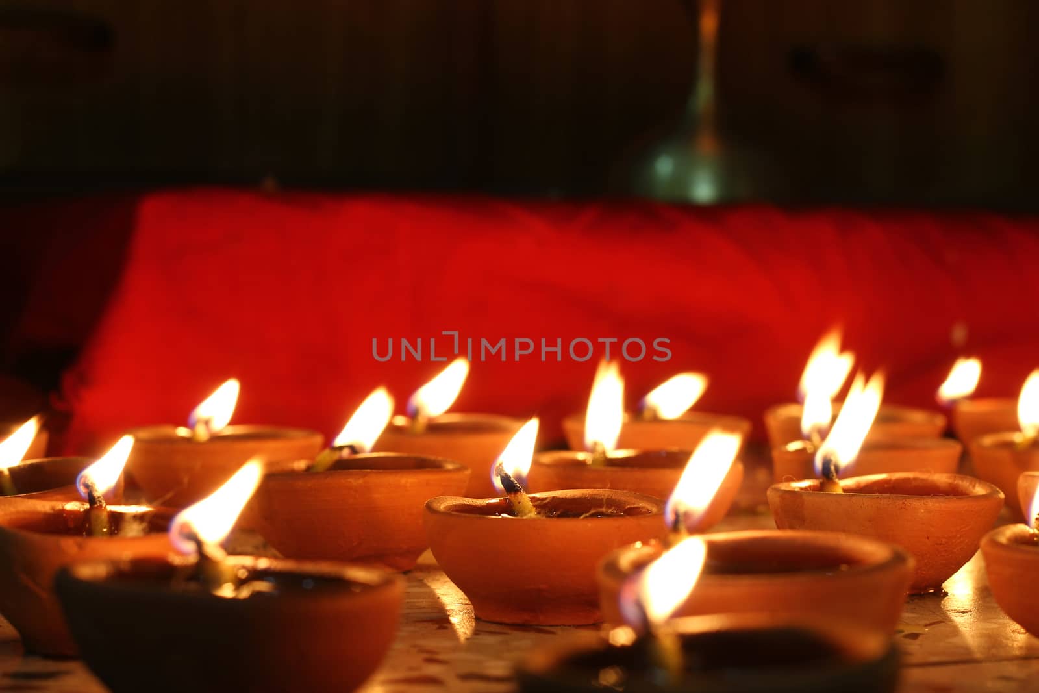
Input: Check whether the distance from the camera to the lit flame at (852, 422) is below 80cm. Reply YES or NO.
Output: YES
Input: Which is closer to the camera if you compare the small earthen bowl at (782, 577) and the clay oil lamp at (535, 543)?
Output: small earthen bowl
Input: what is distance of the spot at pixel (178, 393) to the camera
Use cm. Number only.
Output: 75.0
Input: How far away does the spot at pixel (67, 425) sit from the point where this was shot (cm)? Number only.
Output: 72.9
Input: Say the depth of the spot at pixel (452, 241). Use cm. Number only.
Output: 78.6
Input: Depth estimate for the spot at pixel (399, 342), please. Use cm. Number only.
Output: 78.2
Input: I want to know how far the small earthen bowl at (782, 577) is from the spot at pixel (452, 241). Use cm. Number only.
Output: 38.7
